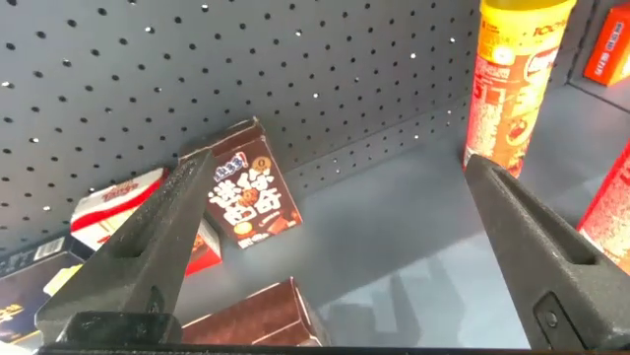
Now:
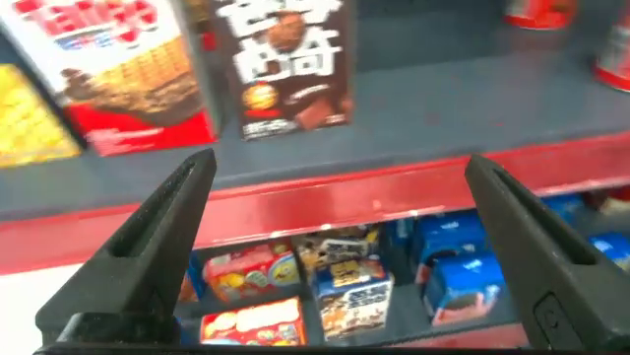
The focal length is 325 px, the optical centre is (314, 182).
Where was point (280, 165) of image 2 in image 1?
out of view
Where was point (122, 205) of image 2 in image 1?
out of view
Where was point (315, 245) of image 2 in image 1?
out of view
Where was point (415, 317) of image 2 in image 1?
out of view
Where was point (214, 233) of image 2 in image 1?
out of view
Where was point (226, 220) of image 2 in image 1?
out of view
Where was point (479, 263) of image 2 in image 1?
out of view
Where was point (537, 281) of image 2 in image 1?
on the gripper
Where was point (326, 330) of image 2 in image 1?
out of view
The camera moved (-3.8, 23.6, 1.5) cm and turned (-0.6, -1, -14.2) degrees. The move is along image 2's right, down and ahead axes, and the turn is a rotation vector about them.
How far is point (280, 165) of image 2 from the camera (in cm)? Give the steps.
Same point in image 1: out of view, so can't triangulate
Depth by eye ≈ 24.2 cm
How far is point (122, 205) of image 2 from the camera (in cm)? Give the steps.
Same point in image 1: out of view, so can't triangulate
Depth by eye ≈ 22.7 cm
